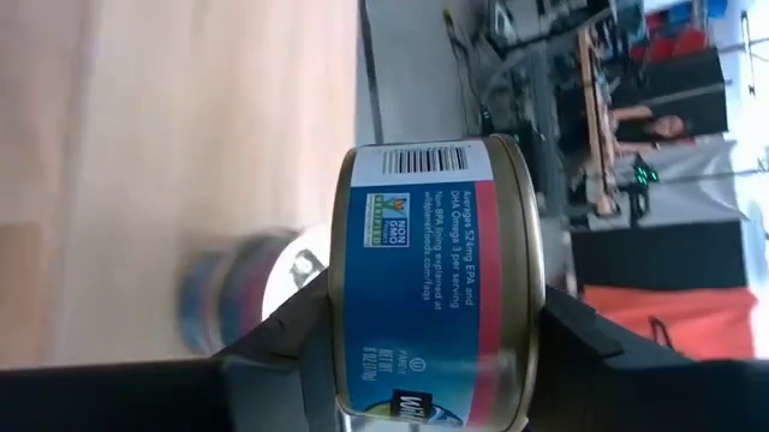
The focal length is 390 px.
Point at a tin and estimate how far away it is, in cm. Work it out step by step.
Location: (436, 274)
Edge pixels: (329, 282), (543, 282)
Apparent size = 543 − 329 = 214 px
Physical size ≈ 4.4 cm
Depth = focal length × physical size / apparent size = 390 × 4.4 / 214 = 8.0 cm
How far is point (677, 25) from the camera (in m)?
3.334
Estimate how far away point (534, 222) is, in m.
0.083
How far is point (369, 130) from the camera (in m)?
1.953
